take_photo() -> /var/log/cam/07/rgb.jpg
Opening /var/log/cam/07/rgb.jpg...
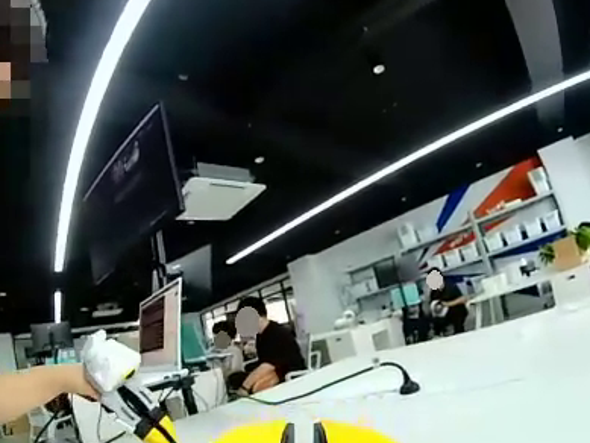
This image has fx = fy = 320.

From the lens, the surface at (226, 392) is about 1.98 meters away.
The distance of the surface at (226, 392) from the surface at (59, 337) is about 2.76 meters.
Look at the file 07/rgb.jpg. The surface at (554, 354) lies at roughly 0.36 meters from the camera.
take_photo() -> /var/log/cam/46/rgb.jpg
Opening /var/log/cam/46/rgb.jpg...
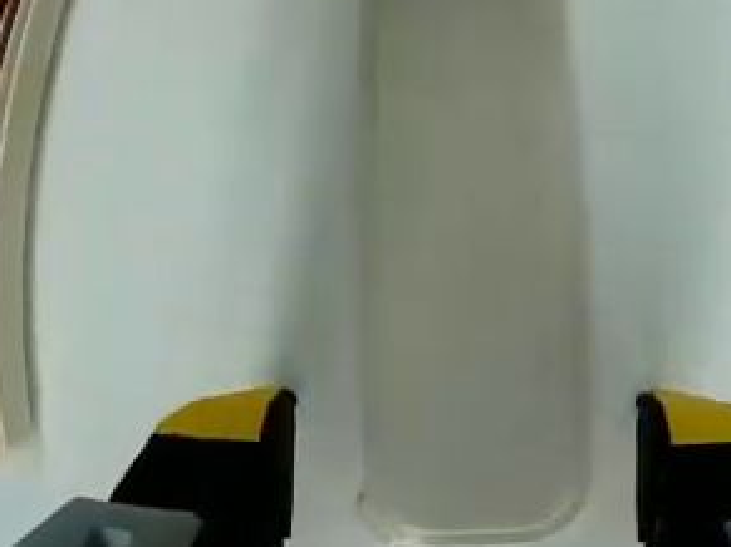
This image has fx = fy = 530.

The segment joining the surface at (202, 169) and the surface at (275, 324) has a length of 0.05 meters.
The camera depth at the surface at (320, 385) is 0.13 meters.
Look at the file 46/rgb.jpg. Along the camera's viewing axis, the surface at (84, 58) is 0.15 meters out.
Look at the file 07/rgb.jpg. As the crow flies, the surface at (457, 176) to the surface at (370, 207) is 1.54 meters.
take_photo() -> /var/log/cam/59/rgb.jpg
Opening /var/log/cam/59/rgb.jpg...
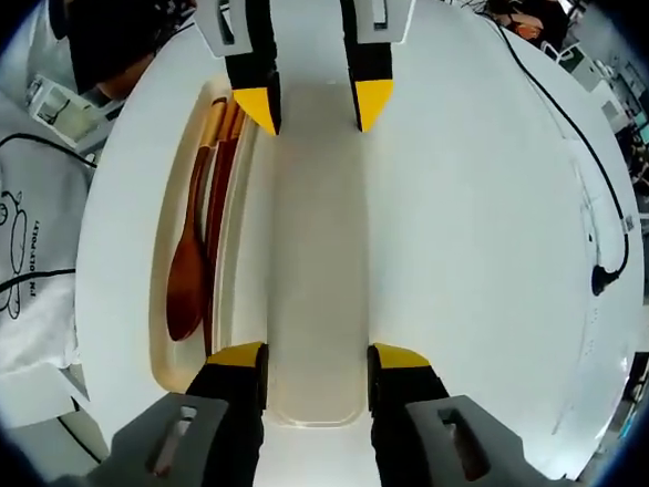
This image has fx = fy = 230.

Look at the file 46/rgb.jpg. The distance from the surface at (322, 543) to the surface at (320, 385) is 0.05 meters.
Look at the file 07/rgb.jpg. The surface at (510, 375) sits 0.36 meters from the camera.
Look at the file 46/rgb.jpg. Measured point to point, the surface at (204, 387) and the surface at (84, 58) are 0.11 meters apart.
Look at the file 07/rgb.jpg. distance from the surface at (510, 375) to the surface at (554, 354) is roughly 0.10 meters
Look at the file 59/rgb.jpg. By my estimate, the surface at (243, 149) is 0.15 meters from the camera.
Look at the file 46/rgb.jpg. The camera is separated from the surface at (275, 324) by 0.14 meters.
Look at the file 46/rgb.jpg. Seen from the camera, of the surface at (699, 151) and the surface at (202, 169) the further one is the surface at (202, 169).
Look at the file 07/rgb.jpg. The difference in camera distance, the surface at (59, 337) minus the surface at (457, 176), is -1.60 meters.
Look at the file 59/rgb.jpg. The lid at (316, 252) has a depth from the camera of 0.13 meters.
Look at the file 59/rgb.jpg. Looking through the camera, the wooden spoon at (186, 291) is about 0.13 meters away.
